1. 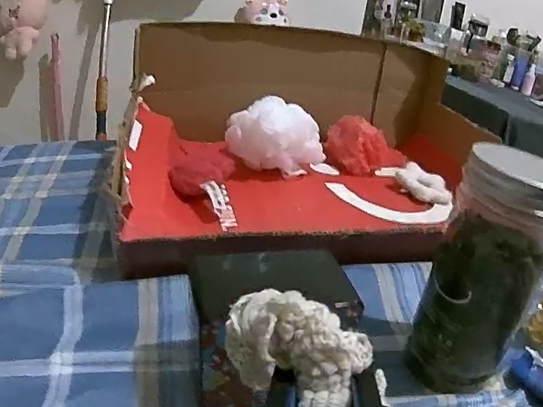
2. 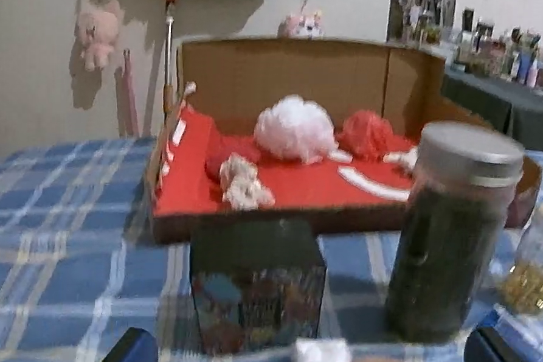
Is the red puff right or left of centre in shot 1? right
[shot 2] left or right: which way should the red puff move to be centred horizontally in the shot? left
